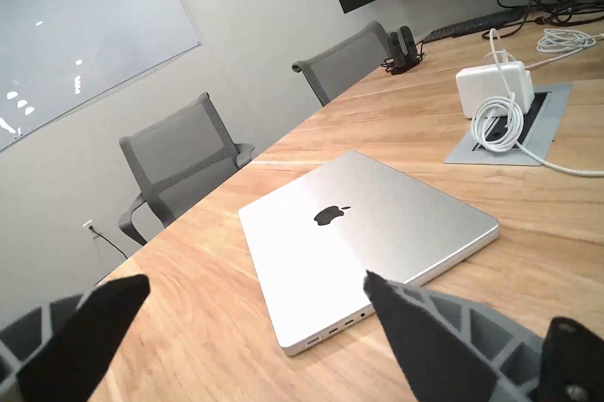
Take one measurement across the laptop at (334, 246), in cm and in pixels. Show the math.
Physical size: about 22.0 cm
Endpoints: (260, 286), (439, 190)
Size in pixels = sqrt((439 - 260)^2 + (286 - 190)^2) = 203 px
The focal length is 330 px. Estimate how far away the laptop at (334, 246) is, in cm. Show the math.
Distance = focal length * physical size / size in pixels = 330 * 22.0 / 203 = 35.8 cm
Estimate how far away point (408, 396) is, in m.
0.200
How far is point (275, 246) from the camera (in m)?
0.403
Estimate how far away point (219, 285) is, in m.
0.419
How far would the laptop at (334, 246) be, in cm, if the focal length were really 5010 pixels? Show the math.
Distance = focal length * physical size / size in pixels = 5010 * 22.0 / 203 = 543.0 cm
